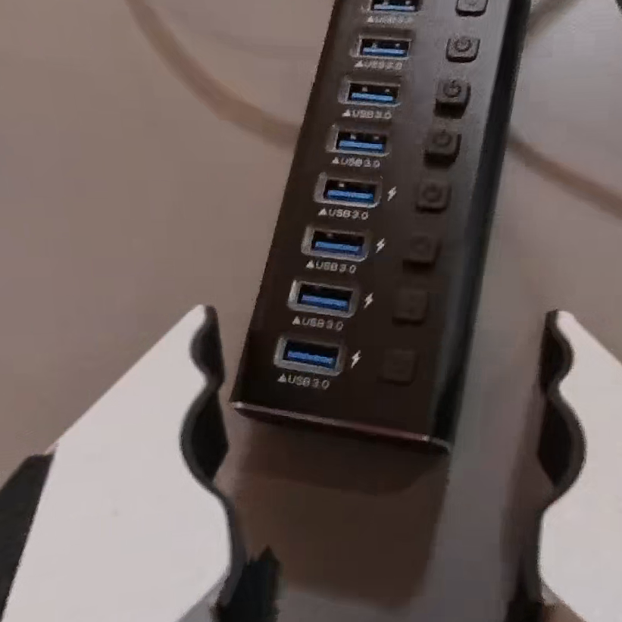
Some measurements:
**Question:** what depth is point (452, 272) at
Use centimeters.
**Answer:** The depth is 13.4 cm.

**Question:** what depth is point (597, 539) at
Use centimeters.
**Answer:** The depth is 7.0 cm.

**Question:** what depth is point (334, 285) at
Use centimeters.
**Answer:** The depth is 14.0 cm.

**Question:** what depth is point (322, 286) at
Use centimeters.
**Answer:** The depth is 14.1 cm.

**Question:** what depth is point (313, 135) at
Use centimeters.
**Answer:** The depth is 15.6 cm.

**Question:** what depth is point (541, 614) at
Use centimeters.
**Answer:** The depth is 6.5 cm.

